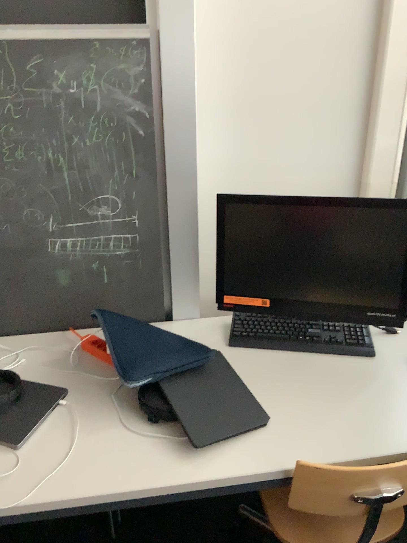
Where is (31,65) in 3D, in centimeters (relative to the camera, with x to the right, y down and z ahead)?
(-47, -55, 126)

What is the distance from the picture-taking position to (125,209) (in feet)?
4.74

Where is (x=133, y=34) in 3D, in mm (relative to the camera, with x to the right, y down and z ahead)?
(-194, -650, 1273)

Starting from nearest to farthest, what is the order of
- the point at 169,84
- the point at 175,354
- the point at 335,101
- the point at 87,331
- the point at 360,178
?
the point at 175,354, the point at 169,84, the point at 87,331, the point at 335,101, the point at 360,178

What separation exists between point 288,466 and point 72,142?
105 cm

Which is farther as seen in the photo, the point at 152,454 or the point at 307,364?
the point at 307,364

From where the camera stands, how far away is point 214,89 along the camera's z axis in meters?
1.57

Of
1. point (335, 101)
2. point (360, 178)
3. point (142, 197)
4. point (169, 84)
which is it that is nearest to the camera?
point (169, 84)

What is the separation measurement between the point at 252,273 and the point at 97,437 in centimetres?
67

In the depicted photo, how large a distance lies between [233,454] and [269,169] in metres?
1.06

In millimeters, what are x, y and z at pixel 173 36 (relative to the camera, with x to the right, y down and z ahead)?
(-81, -643, 1271)

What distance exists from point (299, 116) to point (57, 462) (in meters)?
1.35

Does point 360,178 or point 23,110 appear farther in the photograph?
point 360,178

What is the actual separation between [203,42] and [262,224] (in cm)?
65

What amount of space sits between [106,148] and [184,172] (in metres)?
0.25

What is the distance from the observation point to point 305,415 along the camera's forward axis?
1162 millimetres

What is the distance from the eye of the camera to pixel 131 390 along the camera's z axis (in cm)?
124

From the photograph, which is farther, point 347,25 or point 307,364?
point 347,25

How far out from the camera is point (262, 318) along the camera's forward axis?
1.52 metres

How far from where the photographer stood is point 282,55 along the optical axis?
5.11ft

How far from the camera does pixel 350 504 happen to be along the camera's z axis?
3.38ft

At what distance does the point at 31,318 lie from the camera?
1.55 metres

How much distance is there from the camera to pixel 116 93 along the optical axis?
131 centimetres
